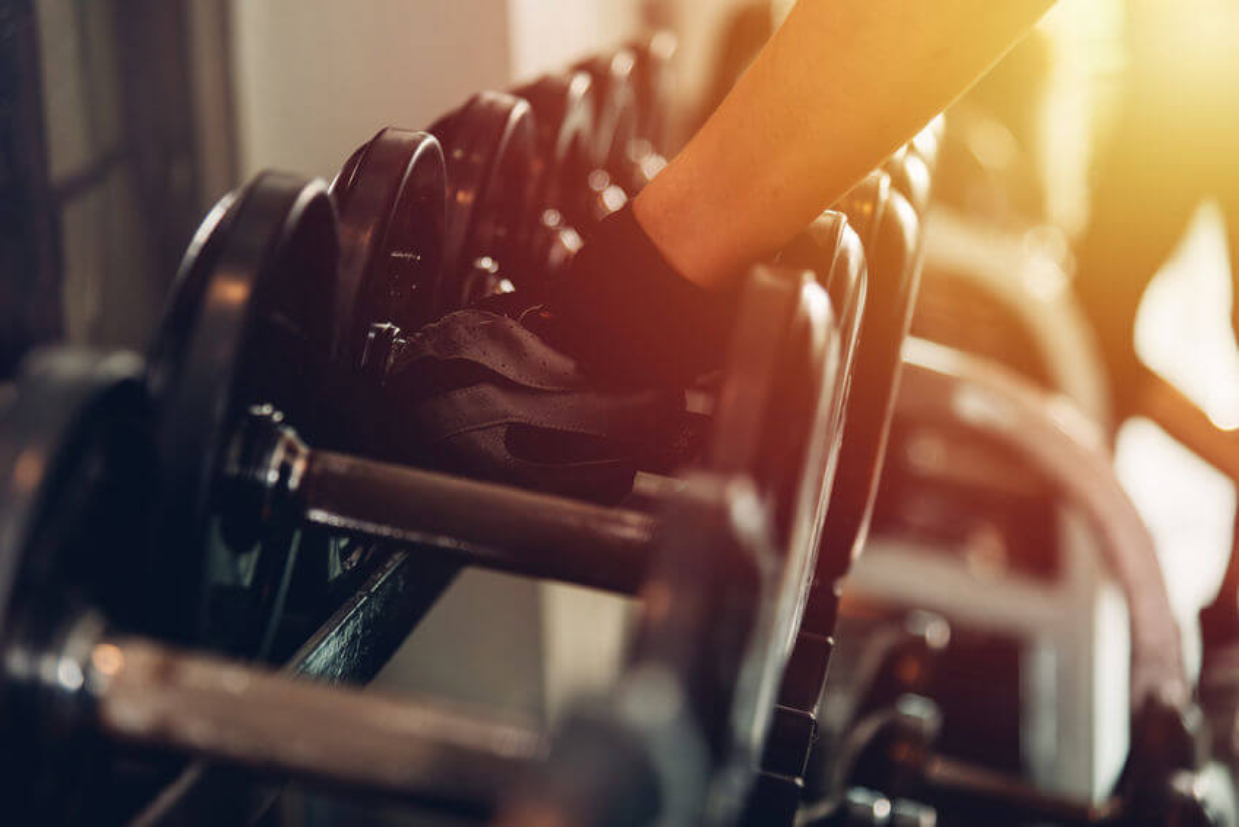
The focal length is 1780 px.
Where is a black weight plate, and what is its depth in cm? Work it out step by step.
Location: (230, 375)
Endpoints: (195, 638), (274, 173)
Size in pixels = √((274 - 195)² + (638 - 173)²) = 472 px
Physical size ≈ 16.0 cm
Depth = focal length · physical size / size in pixels = 1780 · 16.0 / 472 = 60.3 cm
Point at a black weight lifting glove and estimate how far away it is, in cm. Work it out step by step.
Location: (565, 373)
Endpoints: (392, 438), (729, 315)
Size in pixels = √((729 - 392)² + (438 - 315)²) = 359 px
Physical size ≈ 14.4 cm
Depth = focal length · physical size / size in pixels = 1780 · 14.4 / 359 = 71.4 cm
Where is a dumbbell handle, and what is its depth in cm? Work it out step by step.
Location: (303, 726)
Endpoints: (88, 682), (522, 770)
Size in pixels = √((522 - 88)² + (770 - 682)²) = 443 px
Physical size ≈ 12.9 cm
Depth = focal length · physical size / size in pixels = 1780 · 12.9 / 443 = 51.8 cm
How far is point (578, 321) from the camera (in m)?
0.725
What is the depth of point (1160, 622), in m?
1.045
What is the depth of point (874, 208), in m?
0.774
